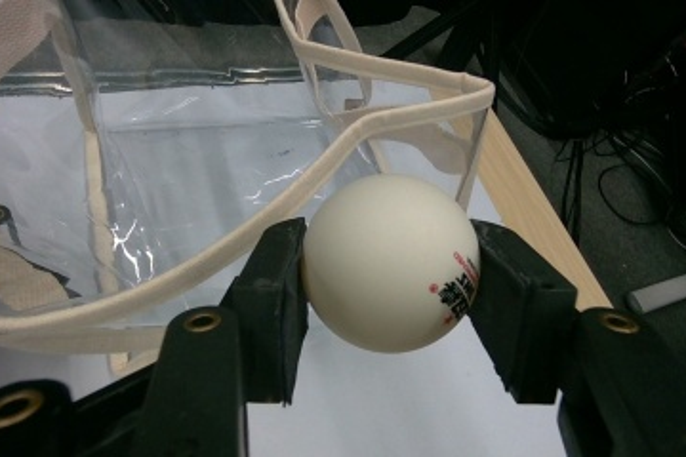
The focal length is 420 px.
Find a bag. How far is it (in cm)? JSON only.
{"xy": [128, 166], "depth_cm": 33.8}
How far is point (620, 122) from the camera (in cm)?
156.1
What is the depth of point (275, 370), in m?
0.072
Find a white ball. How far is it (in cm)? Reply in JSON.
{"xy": [389, 261], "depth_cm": 7.9}
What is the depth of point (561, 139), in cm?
152.3
